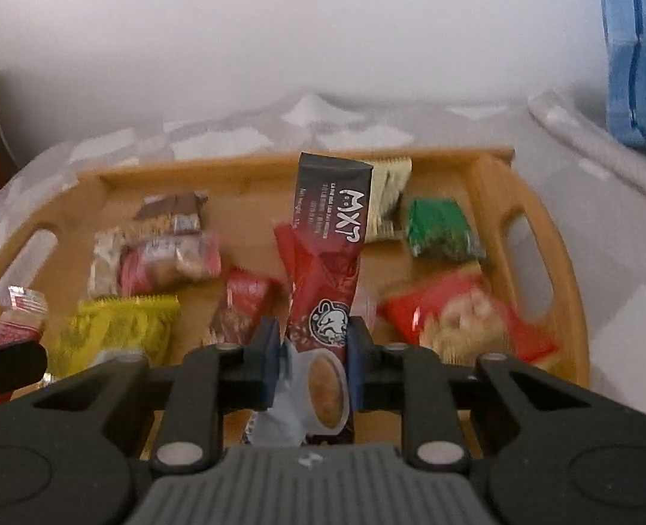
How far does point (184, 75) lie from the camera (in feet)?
1.665

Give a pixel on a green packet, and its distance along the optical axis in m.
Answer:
(440, 229), 0.252 m

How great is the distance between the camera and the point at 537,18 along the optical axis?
40.9 cm

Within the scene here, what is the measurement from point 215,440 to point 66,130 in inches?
26.22

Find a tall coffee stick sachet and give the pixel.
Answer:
(327, 255)

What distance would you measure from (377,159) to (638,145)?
296 mm

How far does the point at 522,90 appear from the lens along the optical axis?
0.475 m

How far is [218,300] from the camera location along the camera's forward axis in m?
0.252

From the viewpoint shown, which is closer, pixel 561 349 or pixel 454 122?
pixel 561 349

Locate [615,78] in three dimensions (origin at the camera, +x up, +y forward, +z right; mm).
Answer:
(192, 384, 324)

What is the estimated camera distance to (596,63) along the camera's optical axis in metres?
0.428

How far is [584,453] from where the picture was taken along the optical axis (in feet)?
0.177

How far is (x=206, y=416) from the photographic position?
0.069 m

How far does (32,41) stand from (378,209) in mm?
551

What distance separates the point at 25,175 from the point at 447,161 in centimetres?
51.9

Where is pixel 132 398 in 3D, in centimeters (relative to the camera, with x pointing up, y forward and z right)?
(-2.6, 7.7, -3.6)

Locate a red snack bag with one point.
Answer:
(467, 322)

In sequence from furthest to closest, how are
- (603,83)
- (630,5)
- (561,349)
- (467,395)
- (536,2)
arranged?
1. (603,83)
2. (536,2)
3. (630,5)
4. (561,349)
5. (467,395)

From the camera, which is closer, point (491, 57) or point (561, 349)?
point (561, 349)

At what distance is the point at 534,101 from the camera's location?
42.8 centimetres
